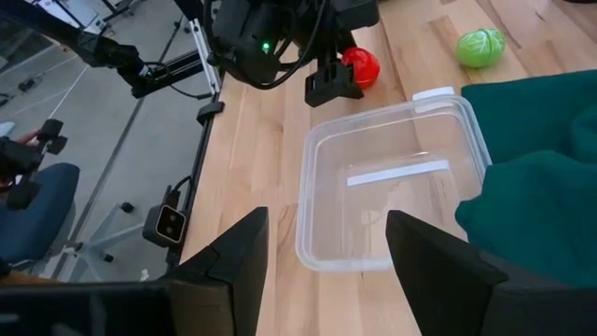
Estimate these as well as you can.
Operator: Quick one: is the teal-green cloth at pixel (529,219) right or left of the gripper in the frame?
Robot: right
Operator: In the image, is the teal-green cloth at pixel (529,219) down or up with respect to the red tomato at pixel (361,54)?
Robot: down
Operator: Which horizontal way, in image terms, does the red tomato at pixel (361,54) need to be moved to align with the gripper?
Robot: left
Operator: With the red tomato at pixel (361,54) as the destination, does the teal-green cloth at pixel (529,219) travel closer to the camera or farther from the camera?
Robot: farther
